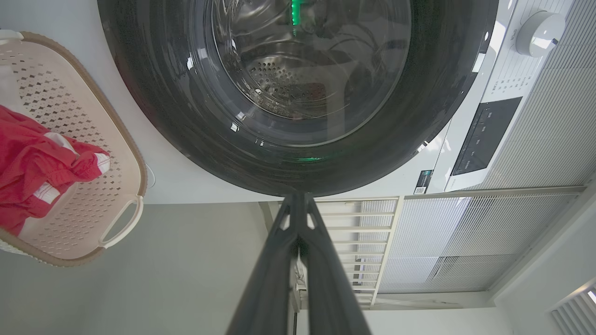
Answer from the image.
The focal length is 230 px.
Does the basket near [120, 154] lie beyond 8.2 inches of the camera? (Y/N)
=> Y
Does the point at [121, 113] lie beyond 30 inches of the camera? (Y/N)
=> N
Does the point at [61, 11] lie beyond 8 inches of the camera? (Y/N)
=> Y
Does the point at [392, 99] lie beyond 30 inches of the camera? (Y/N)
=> N
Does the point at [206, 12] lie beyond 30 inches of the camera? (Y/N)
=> N
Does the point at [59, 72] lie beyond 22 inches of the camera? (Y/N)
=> N
